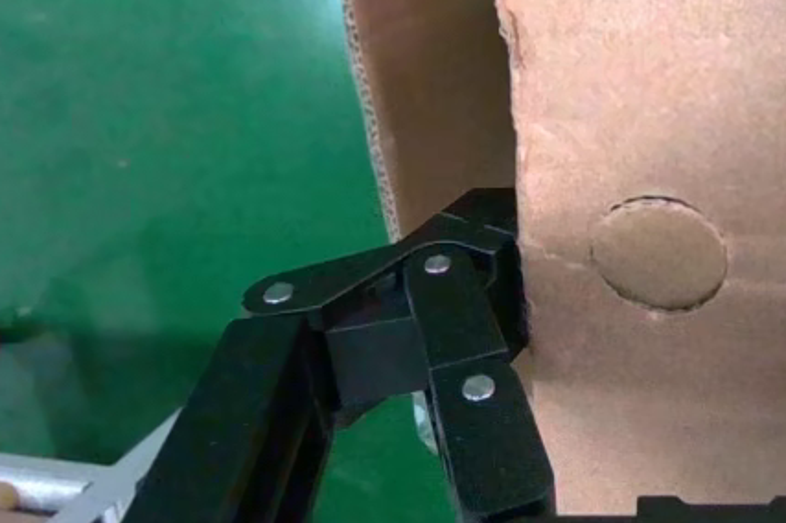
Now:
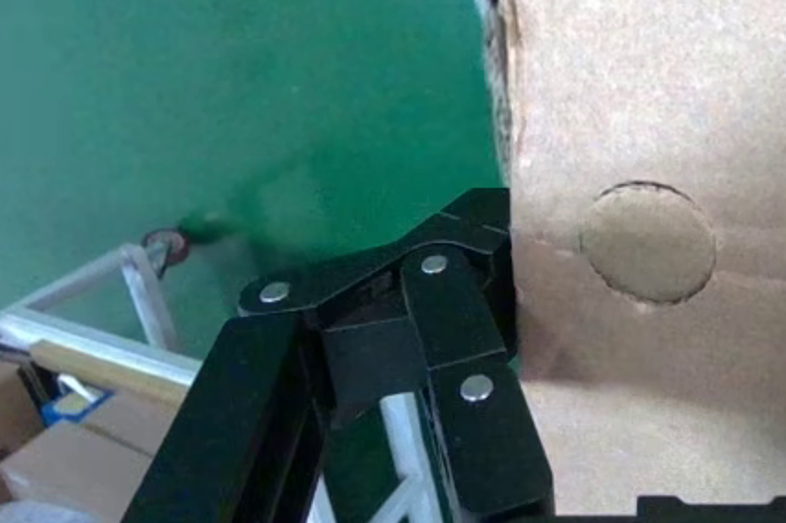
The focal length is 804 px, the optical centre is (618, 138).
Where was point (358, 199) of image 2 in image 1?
[192, 275]
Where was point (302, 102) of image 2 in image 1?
[130, 178]
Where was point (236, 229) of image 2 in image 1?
[54, 324]
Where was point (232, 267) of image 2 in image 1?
[51, 363]
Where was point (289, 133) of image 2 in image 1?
[116, 212]
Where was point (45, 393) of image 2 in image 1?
out of view
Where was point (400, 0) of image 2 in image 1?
[233, 68]
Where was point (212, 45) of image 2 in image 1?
[27, 125]
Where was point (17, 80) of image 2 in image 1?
out of view
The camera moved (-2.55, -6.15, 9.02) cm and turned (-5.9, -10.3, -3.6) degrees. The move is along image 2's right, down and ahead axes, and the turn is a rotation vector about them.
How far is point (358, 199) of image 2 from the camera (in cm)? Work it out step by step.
In image 1: (192, 275)
Lens distortion: small
Corrected for the turn = (192, 275) rotated by (5.9, 10.3, 3.6) degrees = (361, 164)
Disparity in y = 164 - 199 = -35 px
Pixels from centre = 164 - 138 = 26 px
Depth = (focal length * move down - pixels from centre * move ahead) / disparity = (804 * (-6.15) - 26 * 9.02) / (-35) = (-4944.6 - 234.52) / (-35) = -5179.12 / (-35) = 148.0 cm
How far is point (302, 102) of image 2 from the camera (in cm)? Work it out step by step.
In image 1: (130, 178)
Lens distortion: small
Corrected for the turn = (130, 178) rotated by (5.9, 10.3, 3.6) degrees = (310, 71)
Disparity in y = 71 - 102 = -31 px
Pixels from centre = 71 - 138 = -67 px
Depth = (focal length * move down - pixels from centre * move ahead) / disparity = (804 * (-6.15) - (-67) * 9.02) / (-31) = (-4944.6 - (-604.34)) / (-31) = -4340.26 / (-31) = 140.0 cm
